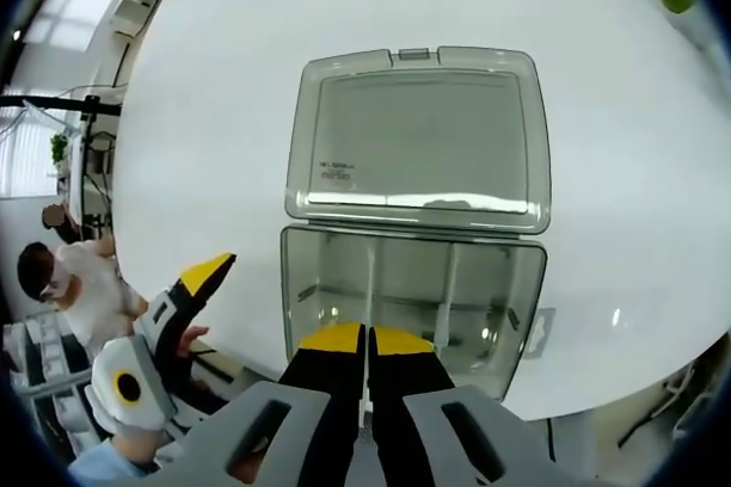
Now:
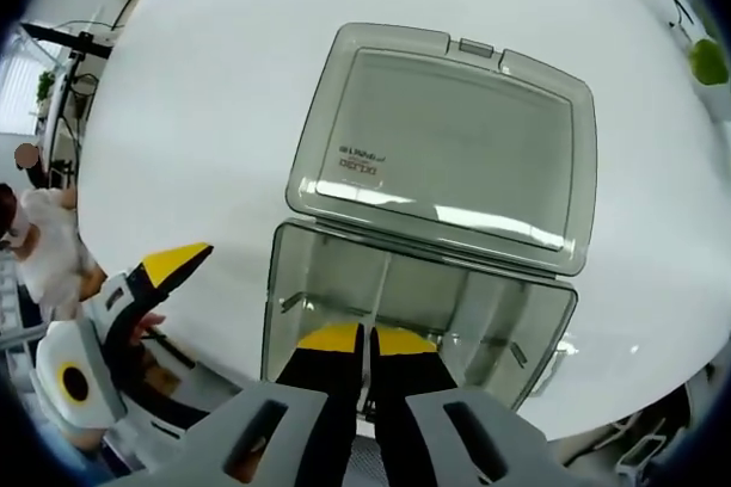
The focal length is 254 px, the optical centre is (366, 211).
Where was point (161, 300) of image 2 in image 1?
[200, 308]
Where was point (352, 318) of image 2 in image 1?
[361, 304]
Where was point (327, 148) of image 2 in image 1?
[312, 165]
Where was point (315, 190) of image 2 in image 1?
[308, 200]
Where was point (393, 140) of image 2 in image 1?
[360, 148]
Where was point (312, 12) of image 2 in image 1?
[285, 50]
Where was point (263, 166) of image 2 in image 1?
[271, 187]
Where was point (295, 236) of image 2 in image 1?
[298, 237]
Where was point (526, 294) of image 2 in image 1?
[511, 260]
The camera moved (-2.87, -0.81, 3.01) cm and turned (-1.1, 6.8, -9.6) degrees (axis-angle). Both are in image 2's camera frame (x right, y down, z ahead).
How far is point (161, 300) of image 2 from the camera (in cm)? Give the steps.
In image 1: (200, 308)
Lens distortion: too large to triangulate
Depth ≈ 11.4 cm
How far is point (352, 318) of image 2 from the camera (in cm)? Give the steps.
In image 1: (361, 304)
Lens distortion: small
Without the rotation = (361, 304) rotated by (1.1, -6.8, 9.6) degrees = (316, 295)
Parallax in x = 316 - 352 = -36 px
Pixels from centre = 316 - 366 = -50 px
Depth = (focal length · move right - pixels from centre · move ahead) / parallax = (254 · (-2.87) - (-50) · 3.01) / (-36) = (-728.98 - (-150.5)) / (-36) = -578.48 / (-36) = 16.1 cm
